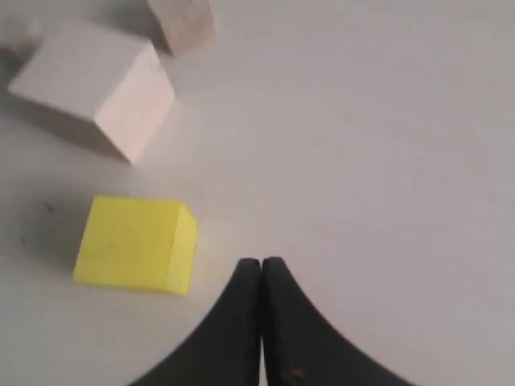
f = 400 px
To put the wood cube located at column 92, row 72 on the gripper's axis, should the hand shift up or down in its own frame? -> Up
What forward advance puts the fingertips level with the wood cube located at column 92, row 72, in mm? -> 204 mm
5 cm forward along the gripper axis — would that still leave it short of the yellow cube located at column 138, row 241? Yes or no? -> Yes
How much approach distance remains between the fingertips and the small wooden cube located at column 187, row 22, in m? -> 0.299 m
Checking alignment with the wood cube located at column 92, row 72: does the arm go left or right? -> Left
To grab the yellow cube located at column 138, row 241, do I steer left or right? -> Left
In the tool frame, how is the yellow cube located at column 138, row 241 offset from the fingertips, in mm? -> Left: 76 mm / down: 54 mm / forward: 125 mm
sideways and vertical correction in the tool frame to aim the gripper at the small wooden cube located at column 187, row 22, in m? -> Left: 0.063 m / up: 0.080 m
